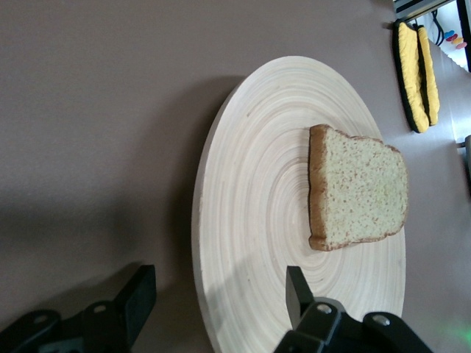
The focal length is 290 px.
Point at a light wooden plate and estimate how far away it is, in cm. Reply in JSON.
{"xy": [251, 231], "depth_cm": 20.8}
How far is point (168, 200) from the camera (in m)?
0.187
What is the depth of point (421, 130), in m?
0.582
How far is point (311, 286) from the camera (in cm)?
25.9
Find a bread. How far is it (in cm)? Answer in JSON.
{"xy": [358, 185], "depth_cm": 29.0}
